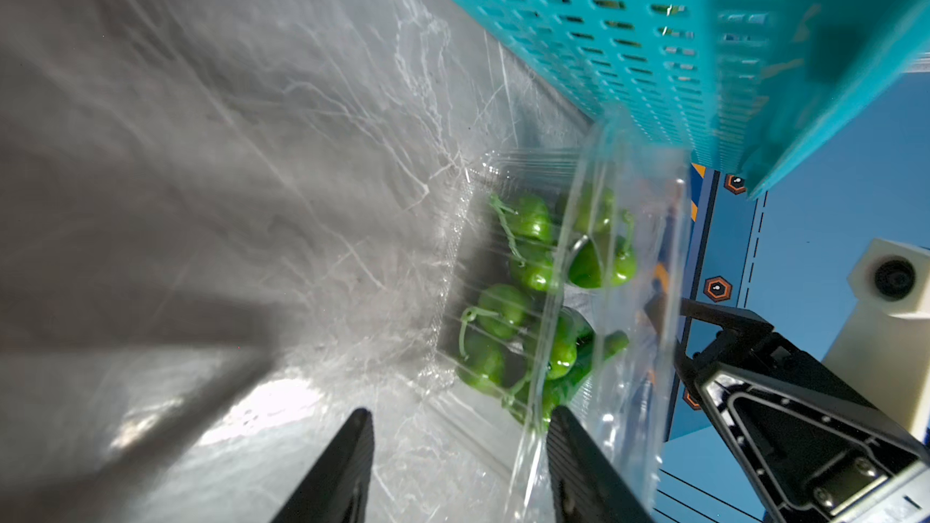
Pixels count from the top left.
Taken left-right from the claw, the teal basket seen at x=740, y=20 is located 2 inches to the right.
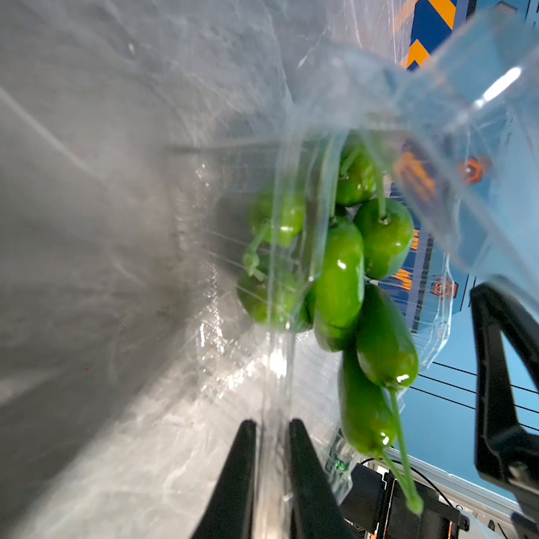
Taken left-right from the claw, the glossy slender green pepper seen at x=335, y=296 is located 1 inch to the right.
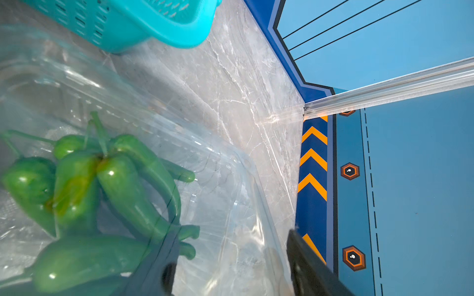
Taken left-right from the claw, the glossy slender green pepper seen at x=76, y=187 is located 4 inches to the left.
